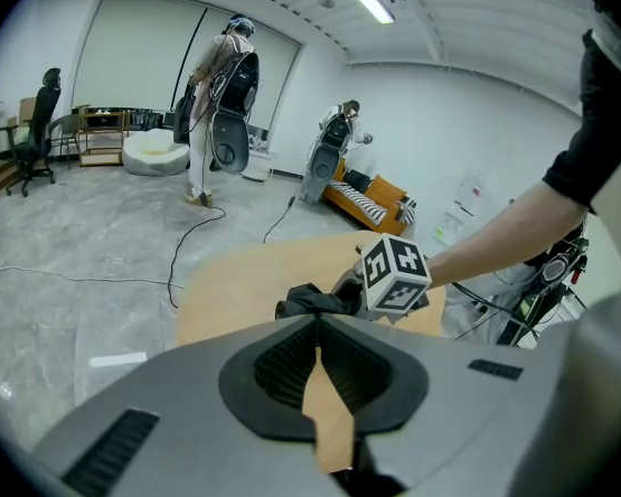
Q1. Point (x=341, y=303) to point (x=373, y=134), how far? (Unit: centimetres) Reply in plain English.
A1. A string stretched from point (x=341, y=303) to point (x=373, y=134) would measure 293 cm.

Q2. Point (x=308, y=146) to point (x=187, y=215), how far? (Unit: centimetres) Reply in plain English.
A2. A string stretched from point (x=308, y=146) to point (x=187, y=215) would measure 281 cm.

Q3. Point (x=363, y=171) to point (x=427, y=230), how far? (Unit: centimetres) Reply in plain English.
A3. A string stretched from point (x=363, y=171) to point (x=427, y=230) would measure 138 cm.

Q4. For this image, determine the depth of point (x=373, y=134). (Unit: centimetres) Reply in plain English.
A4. Point (x=373, y=134) has a depth from the camera of 227 cm.

